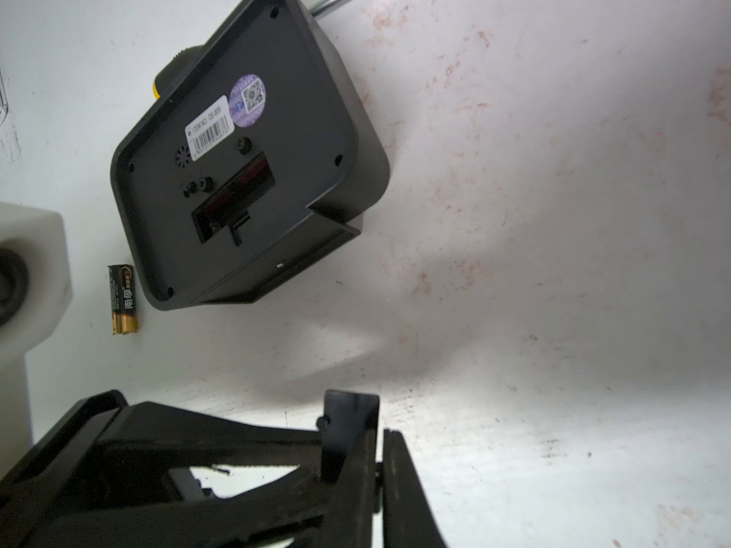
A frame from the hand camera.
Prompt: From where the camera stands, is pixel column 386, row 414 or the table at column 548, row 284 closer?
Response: table at column 548, row 284

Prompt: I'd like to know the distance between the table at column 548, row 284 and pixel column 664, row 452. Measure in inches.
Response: 2.8

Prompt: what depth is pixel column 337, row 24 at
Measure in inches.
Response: 6.6

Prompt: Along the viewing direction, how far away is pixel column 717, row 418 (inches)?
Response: 4.2

